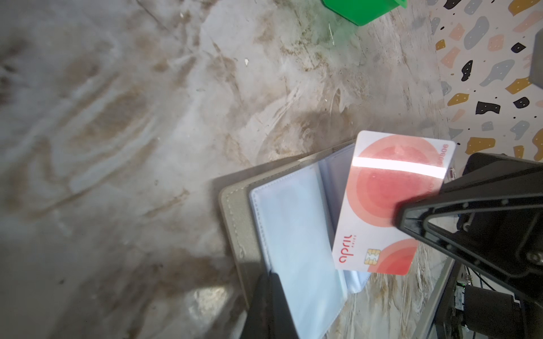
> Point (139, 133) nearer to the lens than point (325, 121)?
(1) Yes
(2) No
1
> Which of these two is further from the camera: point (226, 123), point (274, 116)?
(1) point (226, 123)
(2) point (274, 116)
2
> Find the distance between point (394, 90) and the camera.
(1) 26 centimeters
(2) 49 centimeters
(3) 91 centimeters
1
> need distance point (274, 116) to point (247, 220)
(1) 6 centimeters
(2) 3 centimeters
1
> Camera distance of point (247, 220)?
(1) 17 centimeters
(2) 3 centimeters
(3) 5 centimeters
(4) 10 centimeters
4
